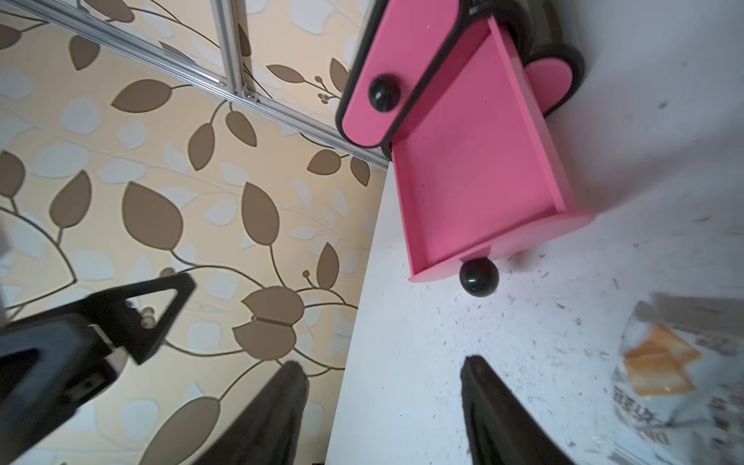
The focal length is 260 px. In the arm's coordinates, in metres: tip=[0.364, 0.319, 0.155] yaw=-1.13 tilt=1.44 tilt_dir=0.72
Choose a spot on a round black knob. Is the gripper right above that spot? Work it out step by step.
Round black knob: at (479, 273)
Spot straight below the gripper: (637, 422)
Error right in the picture: about -0.025 m
Error up in the picture: about 0.090 m
Picture right, in the arm's axes = (cos(yaw), sin(yaw)) = (cos(-1.13), sin(-1.13)) = (0.427, -0.904)
Picture up, in the arm's axes = (-sin(yaw), cos(yaw)) = (0.904, 0.427)
Move = error right * picture right + error up * picture up = -0.025 * (0.427, -0.904) + 0.090 * (0.904, 0.427) = (0.071, 0.061) m
Target = tip + move = (0.364, 0.319) + (0.071, 0.061) = (0.435, 0.380) m
Distance to move = sqrt(0.071^2 + 0.061^2) = 0.094 m
Lined up (within 0.02 m)? 0.094 >= 0.02, so no
